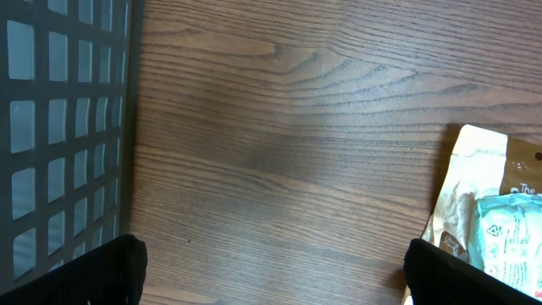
How far apart sideways are the gripper tips and the snack packet @ x=495, y=163, and in what direction? In inches, please. No need to be exact. Positive means right. +8
Does the TCP fall short of the snack packet @ x=495, y=163 after 10 inches along its heading? (Y/N) N
